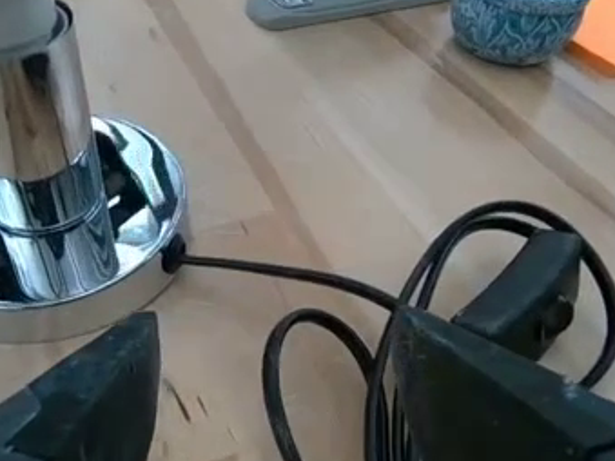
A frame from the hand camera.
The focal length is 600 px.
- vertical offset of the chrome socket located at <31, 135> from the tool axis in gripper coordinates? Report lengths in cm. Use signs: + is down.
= -2.8
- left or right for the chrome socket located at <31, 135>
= left
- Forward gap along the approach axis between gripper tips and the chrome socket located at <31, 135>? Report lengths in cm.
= 6.7
